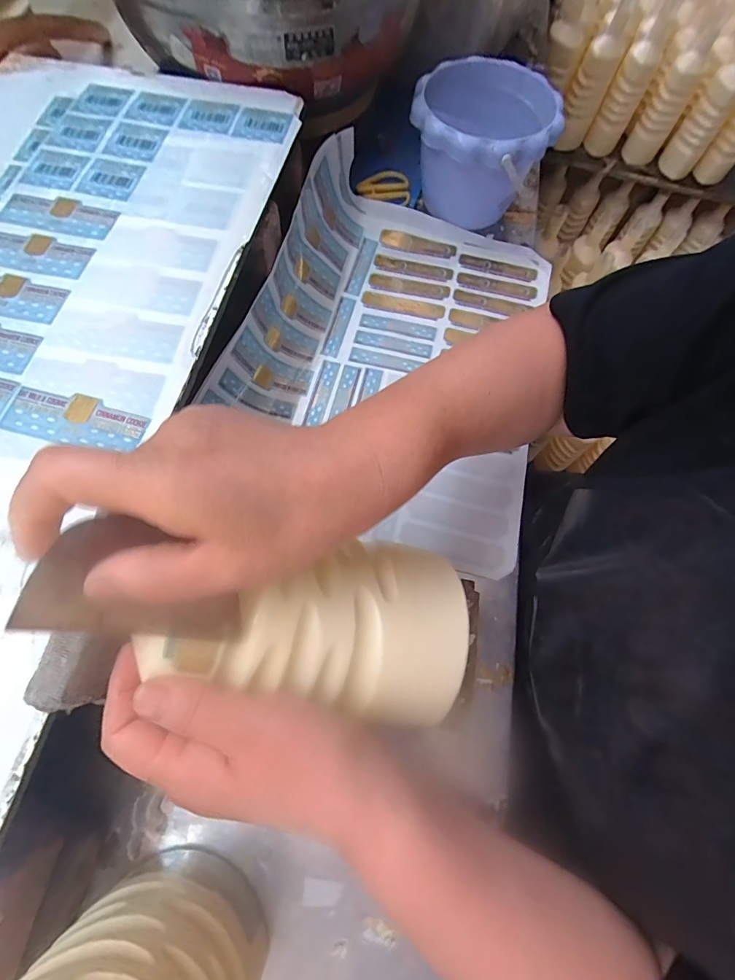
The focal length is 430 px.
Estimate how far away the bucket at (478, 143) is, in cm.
50.8
